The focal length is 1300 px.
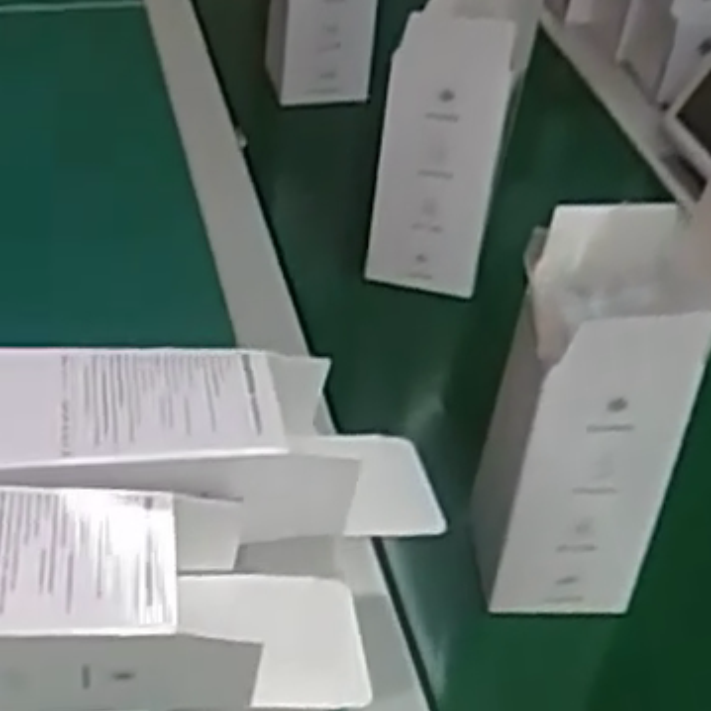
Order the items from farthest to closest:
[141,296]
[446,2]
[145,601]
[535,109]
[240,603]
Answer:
[535,109] → [141,296] → [446,2] → [240,603] → [145,601]

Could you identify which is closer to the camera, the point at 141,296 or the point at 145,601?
the point at 145,601

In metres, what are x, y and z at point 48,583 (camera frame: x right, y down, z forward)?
(-0.114, 0.085, 0.473)

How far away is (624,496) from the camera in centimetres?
62.8

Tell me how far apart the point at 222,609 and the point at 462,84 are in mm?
383

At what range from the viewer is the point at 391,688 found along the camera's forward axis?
0.719 meters

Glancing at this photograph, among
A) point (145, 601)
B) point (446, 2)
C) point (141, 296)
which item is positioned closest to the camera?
point (145, 601)

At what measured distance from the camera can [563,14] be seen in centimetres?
121.5

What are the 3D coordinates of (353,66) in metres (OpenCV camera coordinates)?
(-0.003, -0.235, 1.075)

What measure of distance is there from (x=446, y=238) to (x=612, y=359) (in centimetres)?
30.4

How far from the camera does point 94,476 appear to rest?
51.5 centimetres

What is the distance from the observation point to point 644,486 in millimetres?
627

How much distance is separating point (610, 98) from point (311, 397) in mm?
646

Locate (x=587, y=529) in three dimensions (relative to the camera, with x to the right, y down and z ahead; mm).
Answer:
(110, 84, 642)

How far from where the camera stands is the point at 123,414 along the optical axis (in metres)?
0.553

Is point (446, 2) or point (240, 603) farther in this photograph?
point (446, 2)

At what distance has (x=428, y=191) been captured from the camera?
2.781ft

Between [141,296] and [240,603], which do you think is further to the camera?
[141,296]

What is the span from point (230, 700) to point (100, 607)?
81 millimetres

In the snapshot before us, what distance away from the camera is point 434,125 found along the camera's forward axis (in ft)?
2.699

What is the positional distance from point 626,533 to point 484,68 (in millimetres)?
302

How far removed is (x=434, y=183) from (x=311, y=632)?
0.385 meters

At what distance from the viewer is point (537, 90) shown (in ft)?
4.014
